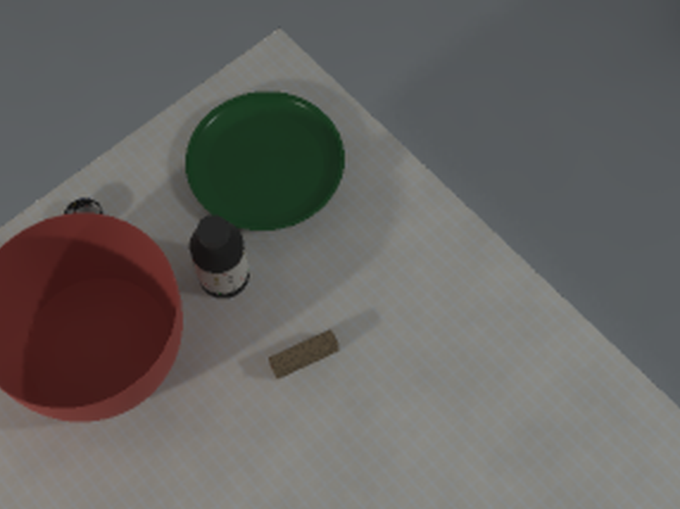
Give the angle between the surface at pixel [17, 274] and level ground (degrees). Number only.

81

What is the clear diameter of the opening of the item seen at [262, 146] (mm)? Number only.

166

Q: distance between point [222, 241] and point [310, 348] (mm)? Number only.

141

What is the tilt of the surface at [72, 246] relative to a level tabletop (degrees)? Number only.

79

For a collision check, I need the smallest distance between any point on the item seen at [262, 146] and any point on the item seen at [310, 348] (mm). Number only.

126

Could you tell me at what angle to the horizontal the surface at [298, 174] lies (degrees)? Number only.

0

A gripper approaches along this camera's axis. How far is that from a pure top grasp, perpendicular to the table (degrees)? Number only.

24

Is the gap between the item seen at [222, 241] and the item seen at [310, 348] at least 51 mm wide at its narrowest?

Yes

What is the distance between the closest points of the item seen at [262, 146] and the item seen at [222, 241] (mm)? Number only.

24

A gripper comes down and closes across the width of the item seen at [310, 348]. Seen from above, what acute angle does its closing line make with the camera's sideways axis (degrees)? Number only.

62

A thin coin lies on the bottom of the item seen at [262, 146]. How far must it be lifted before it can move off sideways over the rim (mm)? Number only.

12

